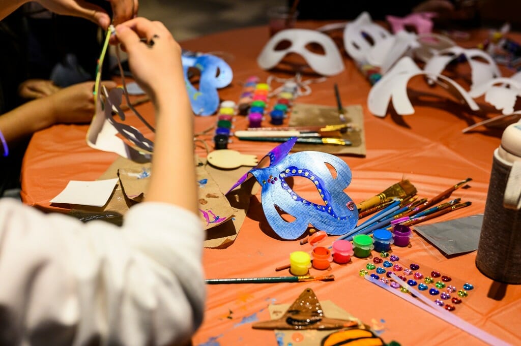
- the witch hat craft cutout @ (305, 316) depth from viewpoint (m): 0.903
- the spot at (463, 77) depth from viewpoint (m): 1.628
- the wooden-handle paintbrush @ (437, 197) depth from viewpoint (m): 1.123
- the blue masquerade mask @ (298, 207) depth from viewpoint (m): 1.056
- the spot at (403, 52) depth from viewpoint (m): 1.563
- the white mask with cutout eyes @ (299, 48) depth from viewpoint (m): 1.639
